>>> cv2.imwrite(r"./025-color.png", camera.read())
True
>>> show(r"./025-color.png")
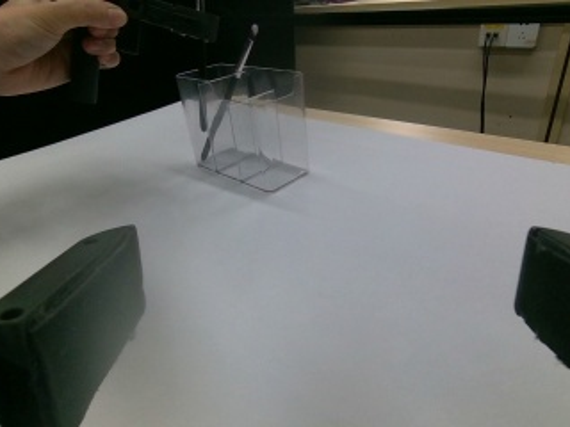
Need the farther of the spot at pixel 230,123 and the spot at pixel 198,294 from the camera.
The spot at pixel 230,123
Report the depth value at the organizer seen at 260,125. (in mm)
333 mm
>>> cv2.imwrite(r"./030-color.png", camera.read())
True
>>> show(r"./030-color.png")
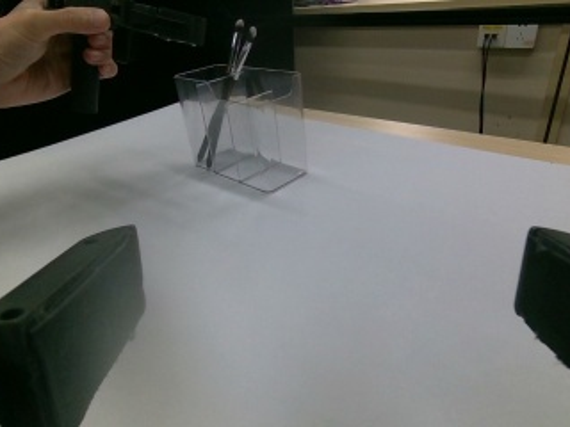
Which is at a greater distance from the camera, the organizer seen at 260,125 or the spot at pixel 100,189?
The spot at pixel 100,189
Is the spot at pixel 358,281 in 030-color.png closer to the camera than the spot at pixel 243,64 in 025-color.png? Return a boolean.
True
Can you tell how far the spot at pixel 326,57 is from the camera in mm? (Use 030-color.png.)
1660 mm
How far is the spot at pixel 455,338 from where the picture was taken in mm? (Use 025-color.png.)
204 mm
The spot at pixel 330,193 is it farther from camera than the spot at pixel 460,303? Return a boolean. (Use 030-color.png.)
True
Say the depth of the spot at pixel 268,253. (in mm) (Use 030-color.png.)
287 mm
